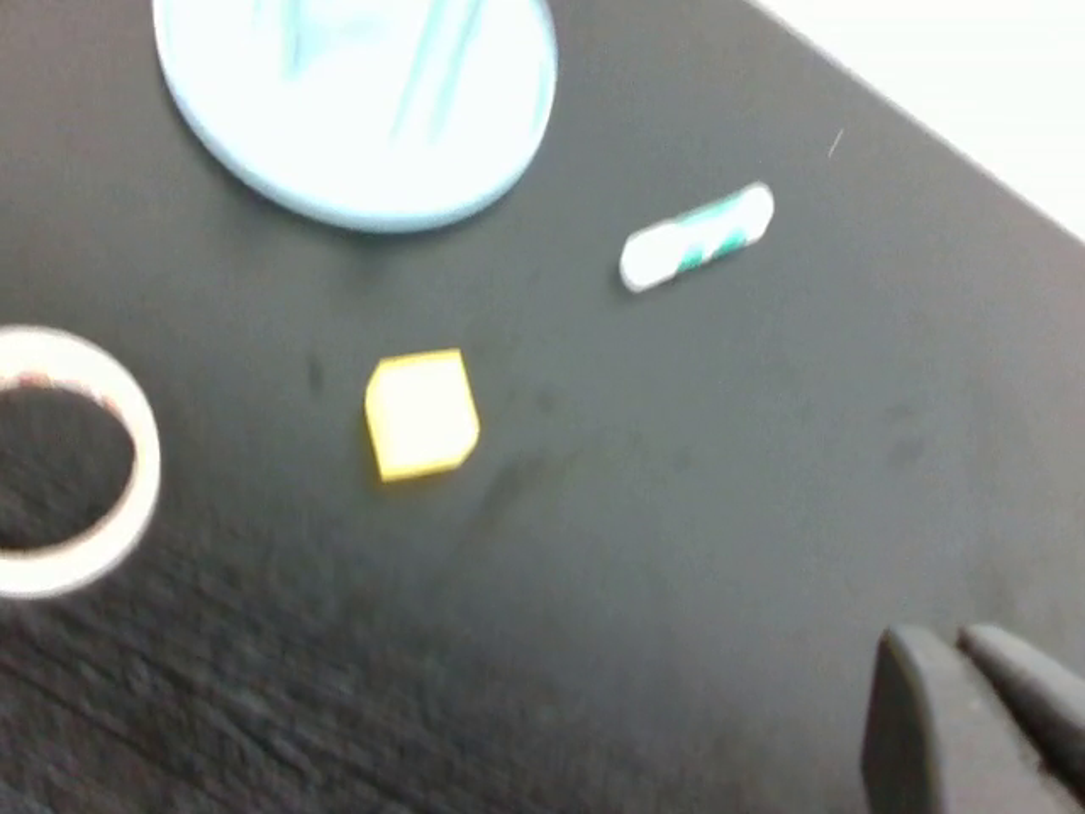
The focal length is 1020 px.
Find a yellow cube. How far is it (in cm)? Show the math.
Location: (419, 402)
Endpoints: (369, 424), (473, 402)
Size in the image = √((473 - 369)² + (424 - 402)²) = 106 px
Physical size ≈ 4.6 cm
Distance from the camera = focal length · physical size / size in the image = 1020 · 4.6 / 106 = 44.3 cm
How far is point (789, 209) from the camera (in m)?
0.56
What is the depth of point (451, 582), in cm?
43.4
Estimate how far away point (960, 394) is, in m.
0.56
